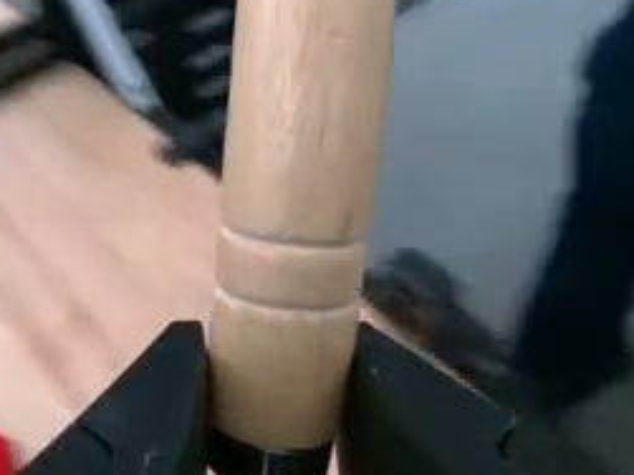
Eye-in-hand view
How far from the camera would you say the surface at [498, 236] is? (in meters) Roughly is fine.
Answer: 1.79 meters
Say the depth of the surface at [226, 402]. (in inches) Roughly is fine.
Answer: 4 inches
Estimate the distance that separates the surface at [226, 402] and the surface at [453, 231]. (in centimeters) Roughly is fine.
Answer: 172 centimeters
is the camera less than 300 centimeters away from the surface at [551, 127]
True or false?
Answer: true
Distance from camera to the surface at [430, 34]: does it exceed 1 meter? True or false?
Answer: true
